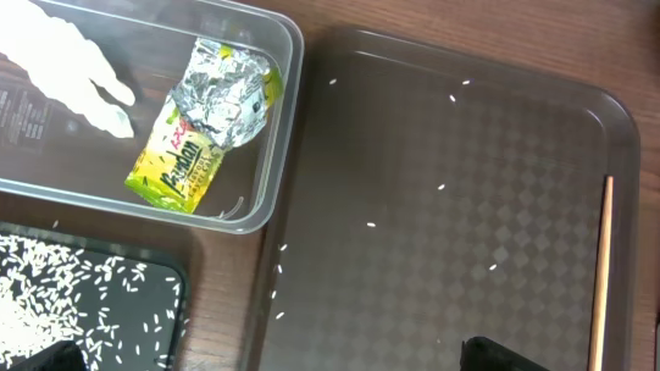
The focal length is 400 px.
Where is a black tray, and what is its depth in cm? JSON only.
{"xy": [431, 250], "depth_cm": 31.6}
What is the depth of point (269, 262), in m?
0.30
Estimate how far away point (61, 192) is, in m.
0.22
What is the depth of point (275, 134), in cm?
22.4
